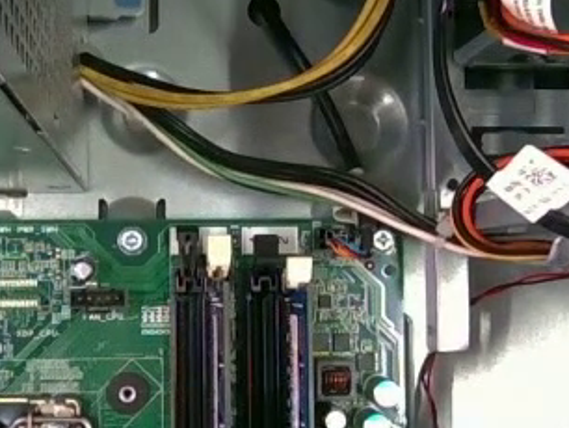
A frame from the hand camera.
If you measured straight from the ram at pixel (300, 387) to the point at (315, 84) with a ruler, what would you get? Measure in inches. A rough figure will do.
3 in
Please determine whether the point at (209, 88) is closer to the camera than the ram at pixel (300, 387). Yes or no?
no
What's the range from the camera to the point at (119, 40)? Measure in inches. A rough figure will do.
9 in
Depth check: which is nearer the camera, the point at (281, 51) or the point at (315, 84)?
the point at (315, 84)
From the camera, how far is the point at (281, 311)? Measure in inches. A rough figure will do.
8 in
